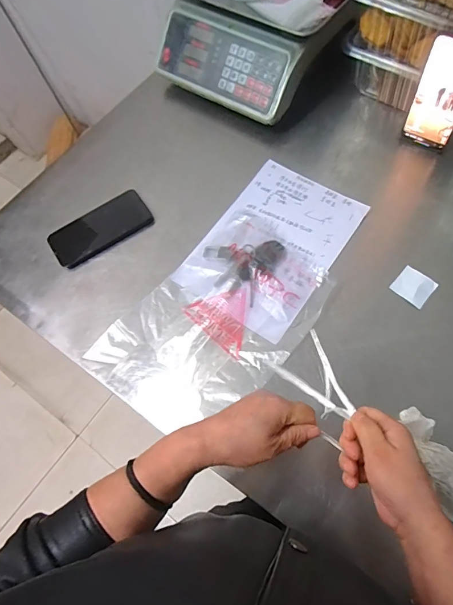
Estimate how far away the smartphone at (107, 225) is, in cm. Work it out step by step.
Edge pixels: (54, 254), (145, 203)
Real size parallel to the image plane ≈ 17.0 cm
Apparent size = sqrt((145 - 54)^2 + (254 - 203)^2) = 104 px
Focal length ≈ 380 px
Depth = focal length * real size / apparent size = 380 * 17.0 / 104 = 62.1 cm
